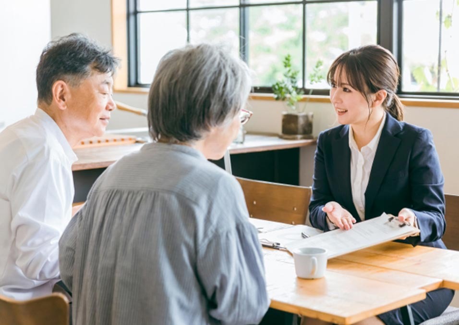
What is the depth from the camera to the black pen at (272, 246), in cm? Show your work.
Opposite edges: (261, 243), (281, 247)
True size parallel to the image plane ≈ 6.3 cm
Size in the image = √((281 - 261)² + (247 - 243)²) = 20 px
Focal length ≈ 690 px
Distance from the camera = focal length × true size / size in the image = 690 × 6.3 / 20 = 217.3 cm
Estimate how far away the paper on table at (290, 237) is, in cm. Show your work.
Opposite edges: (260, 242), (318, 229)
True size parallel to the image plane ≈ 19.3 cm
Size in the image = √((318 - 260)² + (242 - 229)²) = 59 px
Distance from the camera = focal length × true size / size in the image = 690 × 19.3 / 59 = 225.7 cm
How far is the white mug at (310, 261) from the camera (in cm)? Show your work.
Opposite edges: (294, 262), (327, 262)
True size parallel to the image plane ≈ 8.5 cm
Size in the image = 327 - 294 = 33 px
Distance from the camera = focal length × true size / size in the image = 690 × 8.5 / 33 = 177.7 cm
